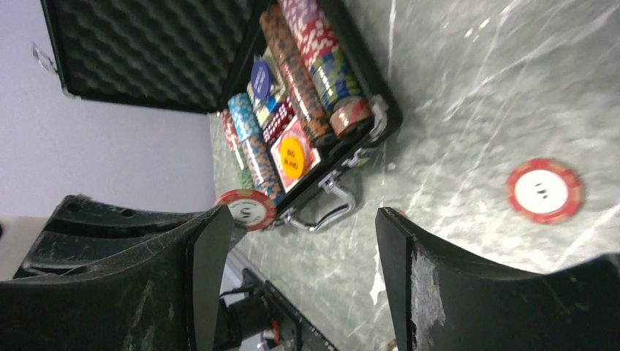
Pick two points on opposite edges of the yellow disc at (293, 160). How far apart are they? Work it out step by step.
Physical size ≈ 4.8 cm
Edge pixels: (289, 137), (297, 179)
Apparent size = √((297 - 289)² + (179 - 137)²) = 43 px
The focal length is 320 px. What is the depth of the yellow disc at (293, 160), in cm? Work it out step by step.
Distance = focal length · physical size / apparent size = 320 · 4.8 / 43 = 35.7 cm
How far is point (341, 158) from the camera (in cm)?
29.1
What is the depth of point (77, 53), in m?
0.380
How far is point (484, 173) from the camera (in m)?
0.221
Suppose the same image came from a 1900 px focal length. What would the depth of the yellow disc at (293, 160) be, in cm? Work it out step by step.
Distance = focal length · physical size / apparent size = 1900 · 4.8 / 43 = 212.1 cm
